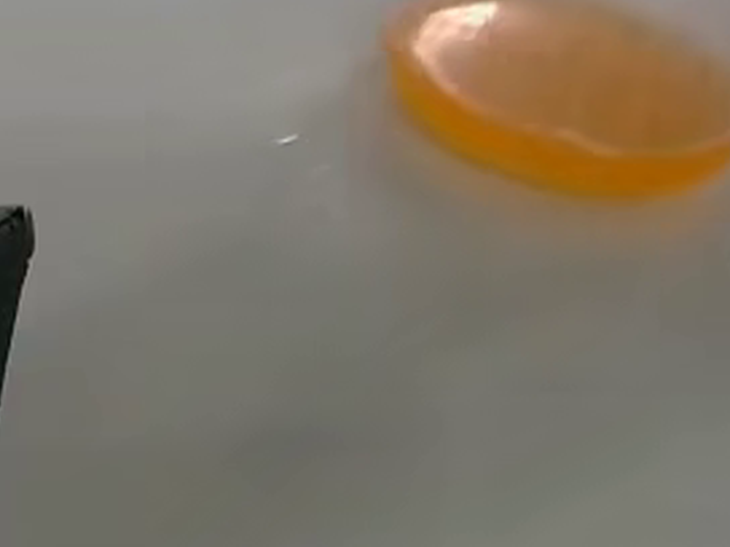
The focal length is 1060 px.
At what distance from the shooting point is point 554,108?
223mm

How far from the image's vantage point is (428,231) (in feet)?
0.672

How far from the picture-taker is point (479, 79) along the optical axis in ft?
0.750

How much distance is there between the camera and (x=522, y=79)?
0.226 meters

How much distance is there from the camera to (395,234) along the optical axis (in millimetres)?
202

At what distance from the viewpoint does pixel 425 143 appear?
0.227 metres
